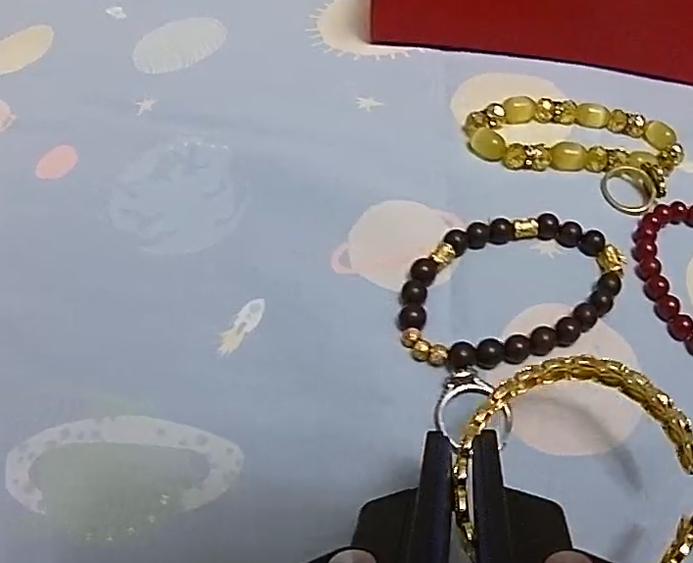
Calculate the distance from the surface at (503, 90) to the surface at (369, 39). [mm] Digits only.
67

What's the camera depth reading for the surface at (519, 134)? [mm] Digits only.
220

how far away is the surface at (519, 134) from the surface at (601, 99)
[mm] Digits only.
48

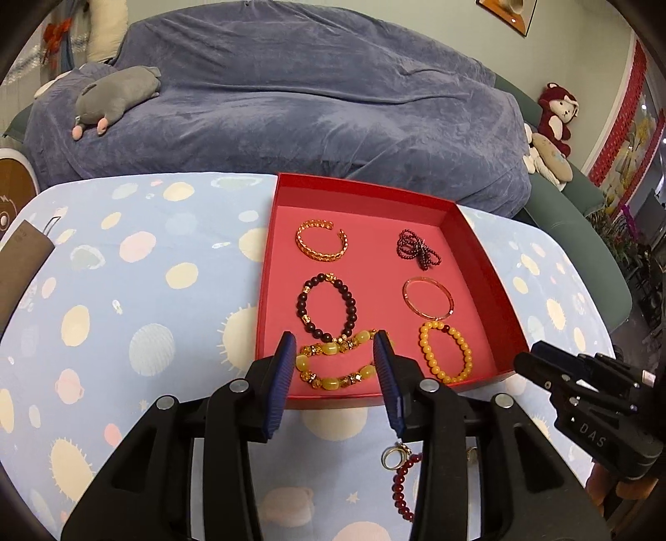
Calculate the distance from the surface at (478, 286) to the surface at (396, 194). [mm] Digits only.
153

What's the camera depth reading for the surface at (432, 141)? [mm] Digits only.
799

how far away is the surface at (227, 126) from the surface at (472, 366)
[mm] Digits only.
795

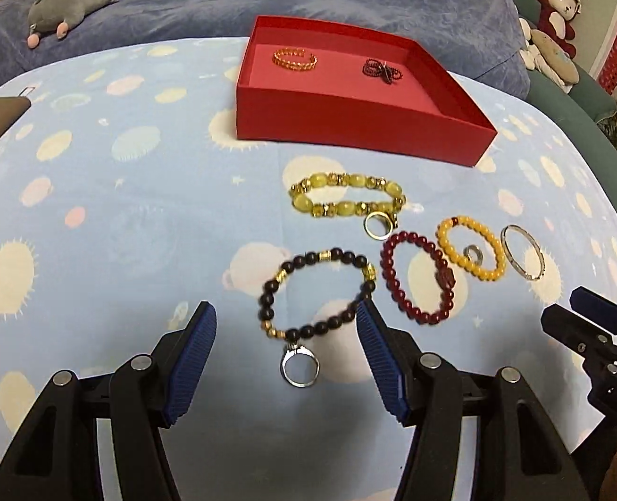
Calculate the distance from the surface at (253, 105) to the surface at (106, 434). [mm] Digits only.
236

What's the camera depth reading for the surface at (253, 105)? [mm] Digits only.
192

how far away is the surface at (396, 59) from the surface at (326, 207)
[mm] Digits only.
337

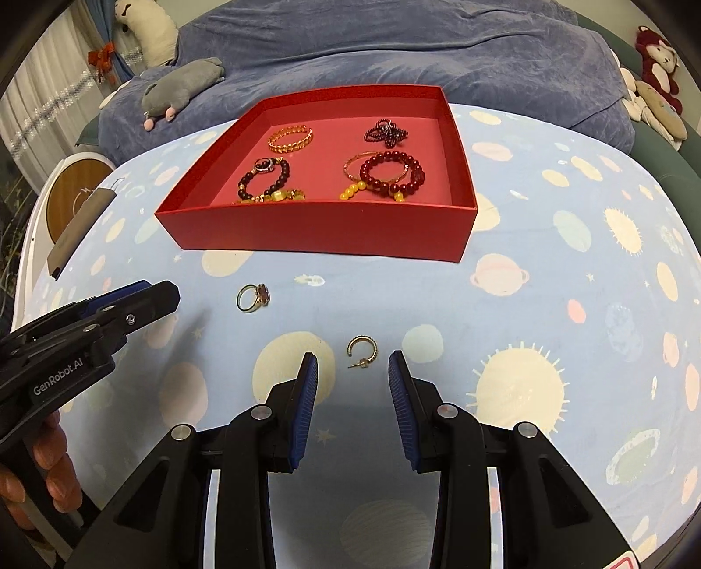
Calculate the distance from the surface at (470, 309) to the surface at (386, 416). [mm] Digits only.
82

What's the camera depth reading for the surface at (439, 222)? [mm] Digits only.
145

how far away is the surface at (155, 377) from the surface at (342, 168)
[mm] Digits only.
245

